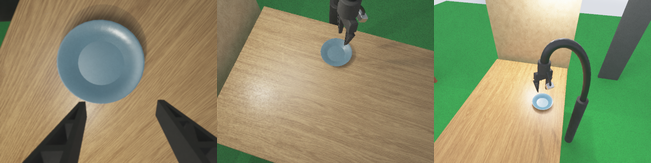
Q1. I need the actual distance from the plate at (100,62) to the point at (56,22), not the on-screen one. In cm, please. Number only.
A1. 10.0

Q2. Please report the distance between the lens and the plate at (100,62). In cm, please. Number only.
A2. 25.5

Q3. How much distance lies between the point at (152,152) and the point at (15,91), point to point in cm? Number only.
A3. 37.7

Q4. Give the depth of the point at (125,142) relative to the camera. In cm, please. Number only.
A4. 35.6

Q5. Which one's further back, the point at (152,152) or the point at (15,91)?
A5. point at (152,152)

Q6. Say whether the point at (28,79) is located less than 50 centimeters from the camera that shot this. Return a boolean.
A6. True

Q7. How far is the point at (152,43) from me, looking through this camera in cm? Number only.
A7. 24.8

